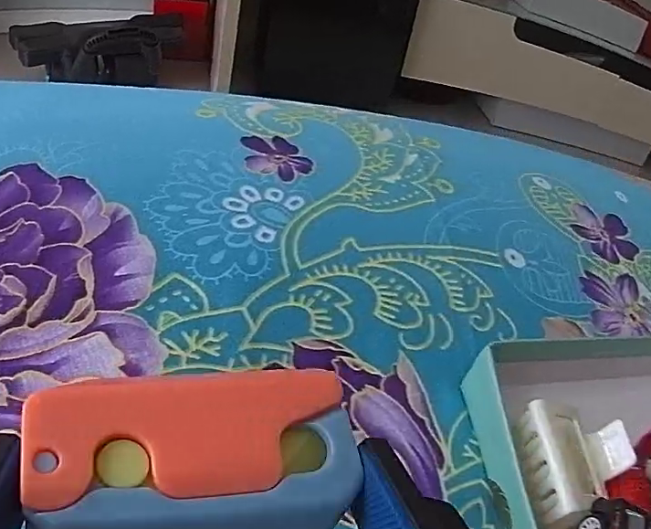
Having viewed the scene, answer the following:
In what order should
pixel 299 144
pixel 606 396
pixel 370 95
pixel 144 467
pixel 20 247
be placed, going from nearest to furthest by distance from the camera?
pixel 144 467
pixel 20 247
pixel 606 396
pixel 299 144
pixel 370 95

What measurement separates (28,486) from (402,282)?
23.1 centimetres

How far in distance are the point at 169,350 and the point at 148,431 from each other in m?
0.132

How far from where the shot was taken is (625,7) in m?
1.371

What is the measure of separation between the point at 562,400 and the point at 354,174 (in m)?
0.182

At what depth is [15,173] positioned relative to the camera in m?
0.285

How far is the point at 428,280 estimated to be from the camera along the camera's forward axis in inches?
11.84

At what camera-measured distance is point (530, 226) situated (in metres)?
0.362

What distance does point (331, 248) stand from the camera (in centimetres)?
29.8

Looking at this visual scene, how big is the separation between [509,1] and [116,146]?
136.7 cm

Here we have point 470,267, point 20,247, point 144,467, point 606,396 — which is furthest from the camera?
point 470,267

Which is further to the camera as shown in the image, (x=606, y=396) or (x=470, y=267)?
(x=470, y=267)

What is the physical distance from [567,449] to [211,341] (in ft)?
0.523

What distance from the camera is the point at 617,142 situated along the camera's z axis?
1590 mm

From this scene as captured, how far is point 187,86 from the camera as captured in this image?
4.030 feet

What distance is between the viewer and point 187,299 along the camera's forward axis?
253mm

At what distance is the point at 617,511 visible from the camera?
7.03 inches

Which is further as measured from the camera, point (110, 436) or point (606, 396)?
point (606, 396)

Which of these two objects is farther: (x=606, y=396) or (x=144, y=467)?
(x=606, y=396)

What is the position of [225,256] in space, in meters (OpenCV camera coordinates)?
(-0.050, -0.004, 0.275)

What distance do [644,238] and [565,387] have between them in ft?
0.672

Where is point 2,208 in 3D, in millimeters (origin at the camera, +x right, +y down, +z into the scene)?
(-171, -32, 263)

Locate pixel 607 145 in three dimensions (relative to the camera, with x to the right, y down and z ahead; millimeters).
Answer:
(915, -372, 1600)
